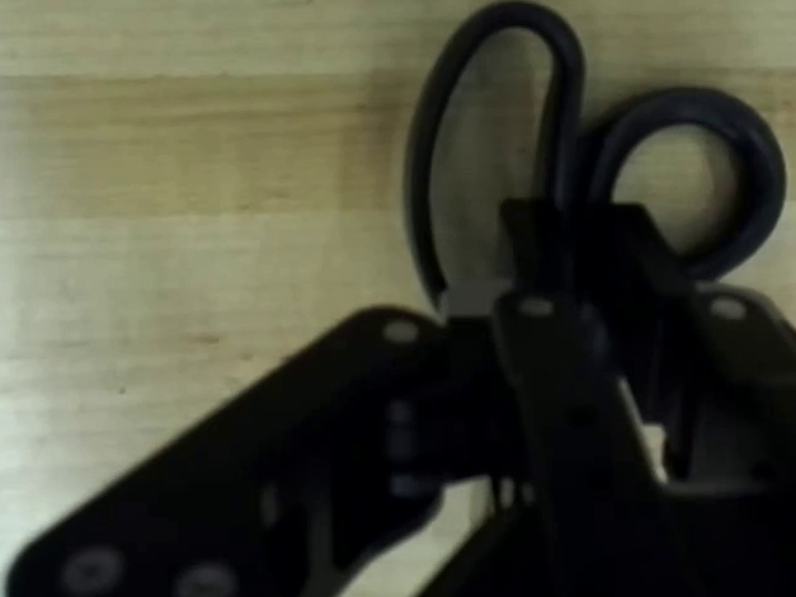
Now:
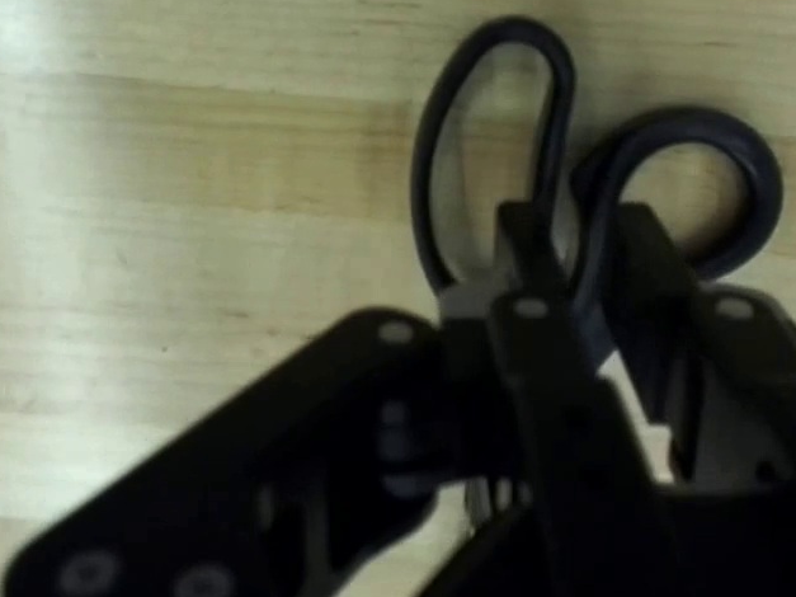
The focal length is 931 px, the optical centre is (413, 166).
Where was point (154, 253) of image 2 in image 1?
[101, 277]
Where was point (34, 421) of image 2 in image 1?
out of view
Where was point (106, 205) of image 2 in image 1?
[40, 227]
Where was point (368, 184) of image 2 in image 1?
[341, 169]
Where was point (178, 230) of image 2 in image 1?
[128, 247]
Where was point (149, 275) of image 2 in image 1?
[97, 304]
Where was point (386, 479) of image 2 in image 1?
on the gripper
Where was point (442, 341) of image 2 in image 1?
on the gripper
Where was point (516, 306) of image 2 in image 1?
on the gripper
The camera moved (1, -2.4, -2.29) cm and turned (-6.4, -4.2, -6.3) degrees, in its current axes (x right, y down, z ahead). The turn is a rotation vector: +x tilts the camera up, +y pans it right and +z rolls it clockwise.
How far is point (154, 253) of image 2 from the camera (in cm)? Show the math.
In image 1: (101, 277)
Lens distortion: small
With the camera's turn undone = (101, 277) rotated by (6.4, 4.2, 6.3) degrees = (172, 141)
Shift in y = 141 - 253 = -112 px
Pixels from centre = 141 - 166 = -25 px
Depth = (focal length * move down - pixels from centre * move ahead) / shift = (931 * (-2.4) - (-25) * (-2.29)) / (-112) = (-2234.4 - 57.25) / (-112) = -2291.65 / (-112) = 20.5 cm
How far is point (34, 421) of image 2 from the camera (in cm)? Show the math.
In image 1: out of view, so can't triangulate
Depth ~ 21.5 cm
